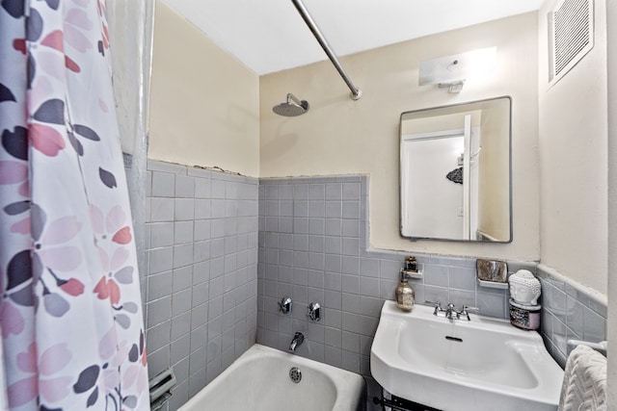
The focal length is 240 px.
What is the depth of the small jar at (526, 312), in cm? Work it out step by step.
Opposite edges: (509, 313), (541, 313)
Physical size: about 12.8 cm
Size in pixels = 541 - 509 = 32 px
Distance from the camera = focal length * physical size / size in pixels = 240 * 12.8 / 32 = 96.0 cm
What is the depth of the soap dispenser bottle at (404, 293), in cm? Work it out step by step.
Opposite edges: (403, 271), (403, 311)
Physical size: about 19.2 cm
Size in pixels = 311 - 271 = 40 px
Distance from the camera = focal length * physical size / size in pixels = 240 * 19.2 / 40 = 115.2 cm
